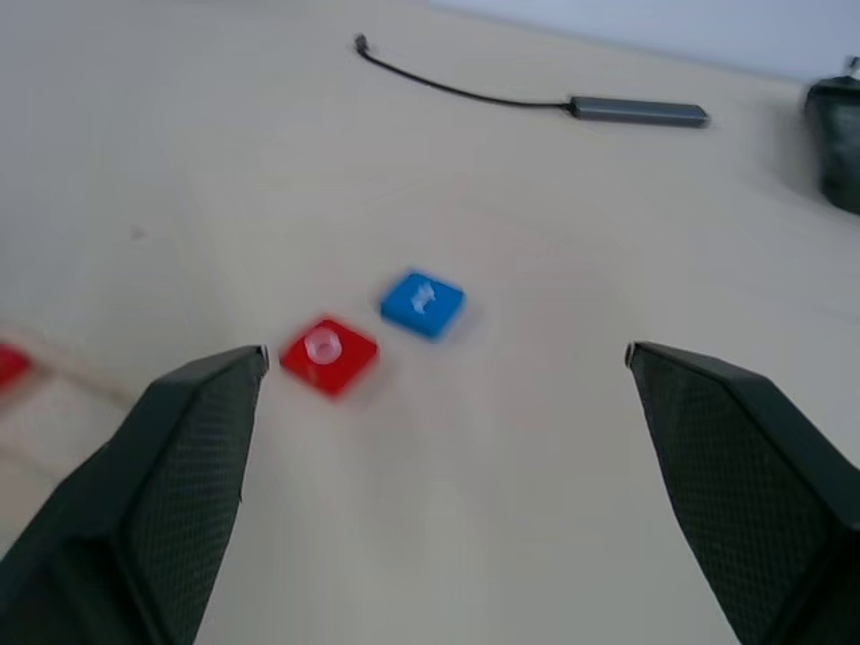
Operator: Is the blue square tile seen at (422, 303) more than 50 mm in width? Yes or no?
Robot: no
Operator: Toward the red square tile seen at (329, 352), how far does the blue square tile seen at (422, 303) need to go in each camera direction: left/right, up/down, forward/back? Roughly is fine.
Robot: 42 mm left, 23 mm down and 23 mm back
